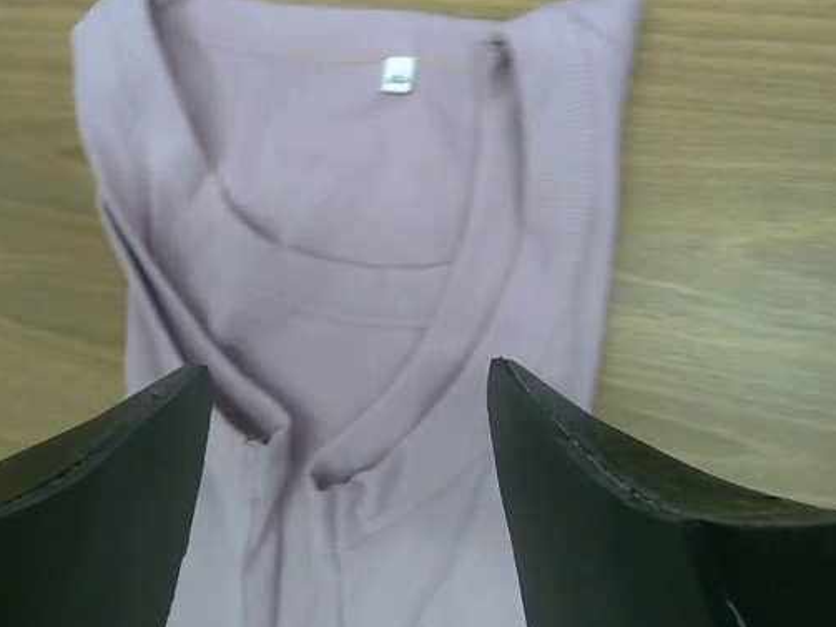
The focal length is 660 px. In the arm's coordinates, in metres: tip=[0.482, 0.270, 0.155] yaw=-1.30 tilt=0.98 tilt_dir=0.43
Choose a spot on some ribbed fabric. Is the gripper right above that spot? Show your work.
Ribbed fabric: pixel (336, 241)
Where the gripper would land: (430, 365)
Gap right in the picture ≈ -0.038 m
Gap up in the picture ≈ 0.051 m
Picture right, in the arm's axes = (cos(yaw), sin(yaw)) = (cos(-1.30), sin(-1.30)) = (0.267, -0.964)
Picture up, in the arm's axes = (-sin(yaw), cos(yaw)) = (0.964, 0.267)
Move = gap right * picture right + gap up * picture up = -0.038 * (0.267, -0.964) + 0.051 * (0.964, 0.267) = (0.039, 0.050) m
New position = tip + move = (0.482, 0.270) + (0.039, 0.050) = (0.521, 0.320) m
Distance to move = sqrt(0.039^2 + 0.050^2) = 0.063 m
Lined up (within 0.02 m)? 0.063 >= 0.02, so no
